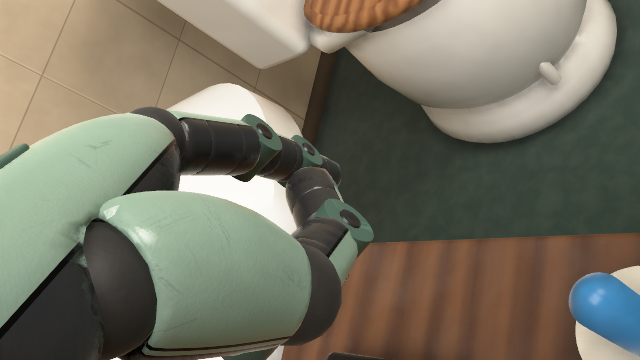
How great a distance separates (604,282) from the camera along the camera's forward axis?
0.833ft

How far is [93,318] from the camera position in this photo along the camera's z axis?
0.226 feet

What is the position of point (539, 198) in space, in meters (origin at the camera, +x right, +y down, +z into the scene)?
(0.517, 0.044, 1.372)

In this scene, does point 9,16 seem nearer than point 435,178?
Yes

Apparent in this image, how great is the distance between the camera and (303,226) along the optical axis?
0.125m

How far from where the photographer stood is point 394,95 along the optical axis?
6.162ft

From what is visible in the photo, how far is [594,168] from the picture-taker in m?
1.306

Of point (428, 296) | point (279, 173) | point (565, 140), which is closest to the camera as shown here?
point (279, 173)

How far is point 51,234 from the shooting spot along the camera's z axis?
0.070 m

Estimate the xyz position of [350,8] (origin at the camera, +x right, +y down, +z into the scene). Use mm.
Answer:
(63, -356, 1211)

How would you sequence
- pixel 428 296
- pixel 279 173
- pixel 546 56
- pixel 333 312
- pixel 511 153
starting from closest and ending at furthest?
pixel 333 312, pixel 279 173, pixel 428 296, pixel 546 56, pixel 511 153

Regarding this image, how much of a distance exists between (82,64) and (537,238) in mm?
1394

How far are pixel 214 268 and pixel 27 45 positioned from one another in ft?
5.093

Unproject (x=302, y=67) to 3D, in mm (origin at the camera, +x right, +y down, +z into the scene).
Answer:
(-62, -401, 2076)

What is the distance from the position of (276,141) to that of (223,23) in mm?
1220

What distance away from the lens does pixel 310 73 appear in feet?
6.894

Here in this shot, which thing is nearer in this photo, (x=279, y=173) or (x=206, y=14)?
(x=279, y=173)

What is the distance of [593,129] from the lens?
1.345m

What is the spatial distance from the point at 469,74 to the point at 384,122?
1.977ft

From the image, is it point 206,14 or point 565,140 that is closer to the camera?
point 206,14

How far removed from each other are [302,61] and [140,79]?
2.119 ft

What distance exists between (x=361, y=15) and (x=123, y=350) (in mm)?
1166

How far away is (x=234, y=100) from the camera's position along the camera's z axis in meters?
0.739
